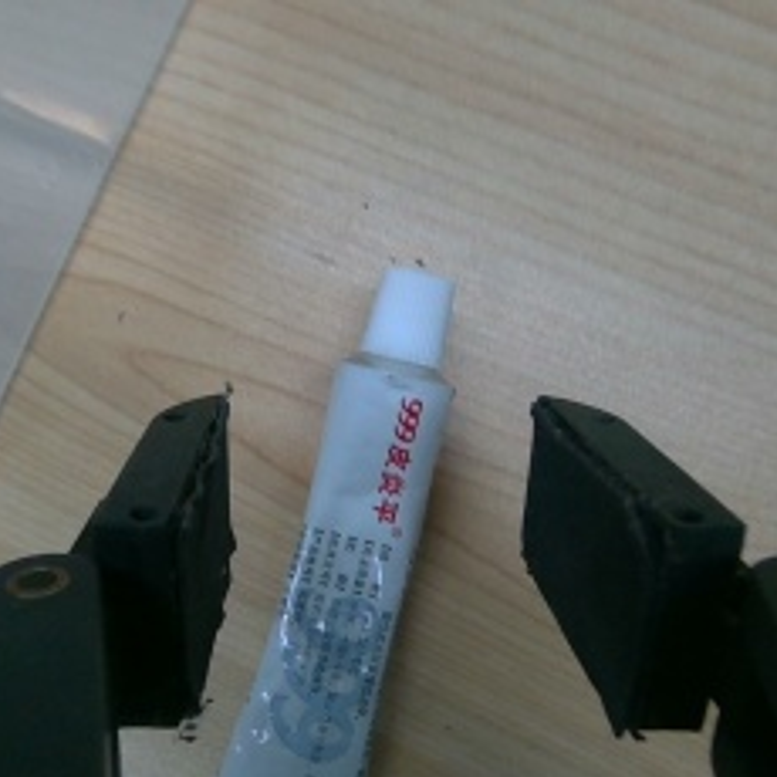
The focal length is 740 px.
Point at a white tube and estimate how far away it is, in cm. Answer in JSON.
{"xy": [295, 768], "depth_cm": 12.9}
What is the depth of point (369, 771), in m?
0.143
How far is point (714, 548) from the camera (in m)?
0.069
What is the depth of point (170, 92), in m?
0.151
